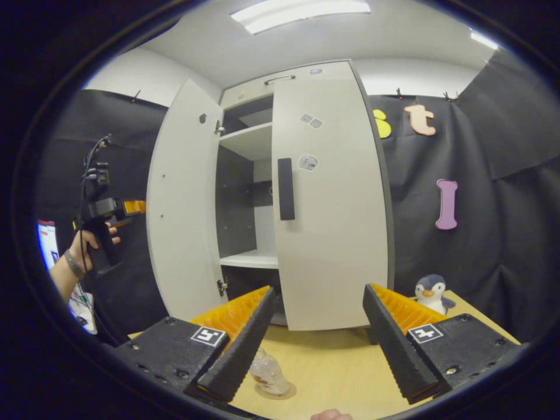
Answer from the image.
Between the point at [254, 241] and the point at [233, 315], what's the distance in cm? Reply in plain English.
Answer:
The distance from the point at [254, 241] to the point at [233, 315] is 70.4 centimeters.
Out of the point at [229, 249] and the point at [300, 180], which one is the farther away? Reply in plain English.
Answer:
Of the point at [229, 249] and the point at [300, 180], the more distant from the viewpoint is the point at [229, 249].
What distance separates the point at [300, 180] from the point at [229, 249] in cm? Reply in plain English.
Answer:
Measured in 3D, the distance from the point at [300, 180] to the point at [229, 249] is 38.5 centimeters.
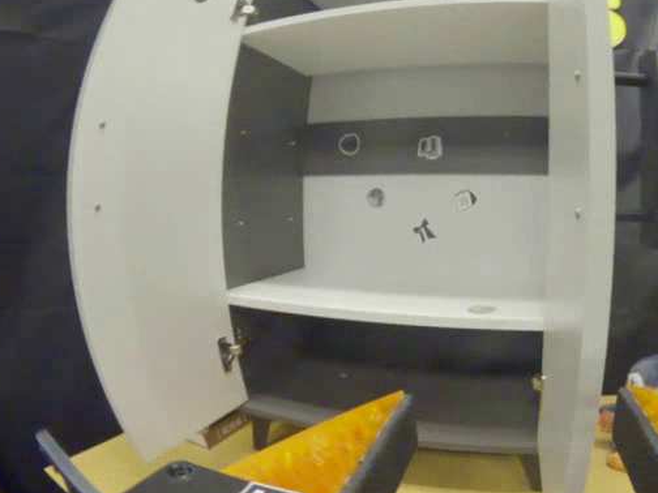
Between the point at [392, 283] and the point at [182, 223], what's the distance in cm? Reply in plain English.
Answer:
The distance from the point at [392, 283] to the point at [182, 223] is 43.4 centimeters.
Out of the point at [392, 283] and the point at [503, 86], which one is the farther away? Reply in plain English.
Answer:
Of the point at [392, 283] and the point at [503, 86], the more distant from the viewpoint is the point at [392, 283].
What distance separates the point at [329, 321] from the point at [503, 86] in cm? Reply in plain English.
Answer:
Measured in 3D, the distance from the point at [329, 321] to the point at [503, 86] is 64.7 centimeters.
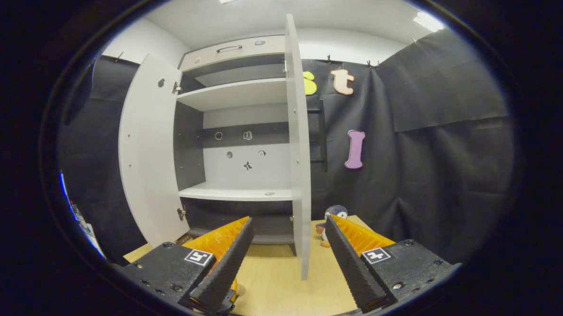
Between the point at [191, 155] and the point at [348, 184], what's the distance in cm? Reply in plain English.
Answer:
The distance from the point at [191, 155] to the point at [348, 184] is 99.5 centimeters.
Out of the point at [256, 152] and the point at [191, 155], which one is the farther away? Reply in plain English.
Answer:
Of the point at [256, 152] and the point at [191, 155], the more distant from the viewpoint is the point at [256, 152].
What distance separates the point at [184, 249] from the point at [399, 219] in cm? Reply in plain English.
Answer:
Measured in 3D, the distance from the point at [184, 249] to the point at [399, 219] is 137.8 centimeters.
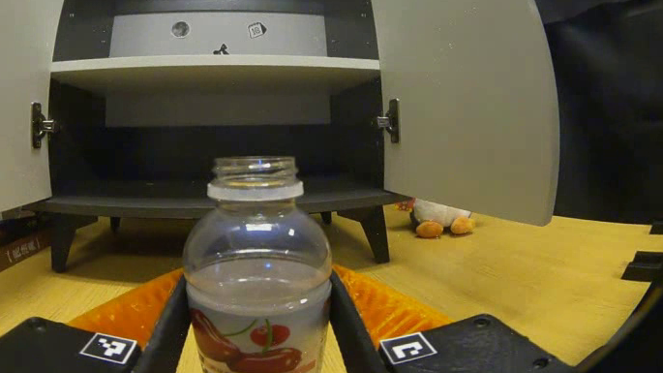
Between the point at [322, 139] and the point at [117, 142], what's the distance in cm? Reply in plain English.
Answer:
The distance from the point at [322, 139] to the point at [117, 142] is 41.1 centimeters.
Out of the point at [117, 142] and the point at [322, 139], which one is the farther away? Reply in plain English.
Answer:
Of the point at [117, 142] and the point at [322, 139], the more distant from the viewpoint is the point at [322, 139].
What distance separates the point at [278, 100] from the point at [478, 302] in cm? Reply in plain English.
Answer:
Measured in 3D, the distance from the point at [278, 100] to the point at [478, 302] is 51.2 centimeters.
